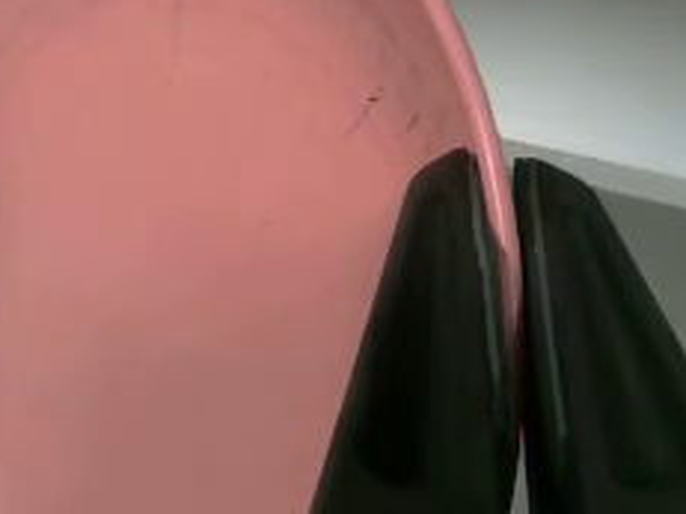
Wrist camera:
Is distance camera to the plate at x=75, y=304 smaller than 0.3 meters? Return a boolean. true
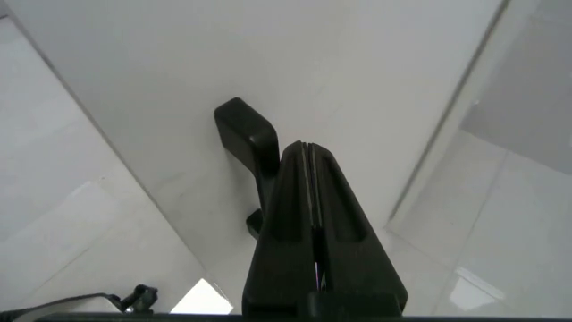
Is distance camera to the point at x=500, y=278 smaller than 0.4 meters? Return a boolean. false
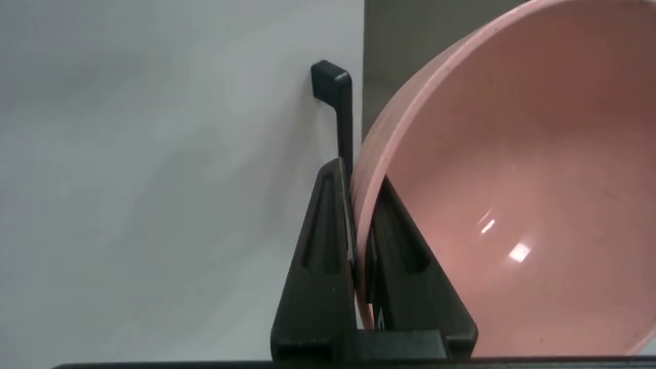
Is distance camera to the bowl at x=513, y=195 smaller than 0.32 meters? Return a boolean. true
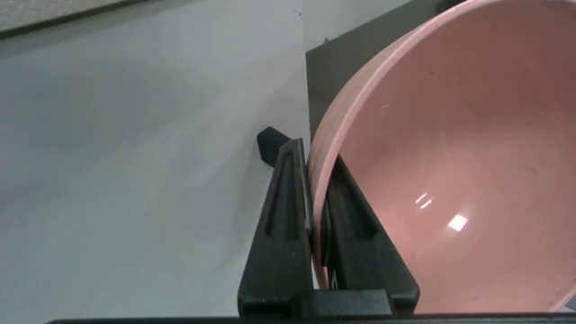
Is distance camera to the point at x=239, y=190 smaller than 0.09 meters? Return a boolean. false
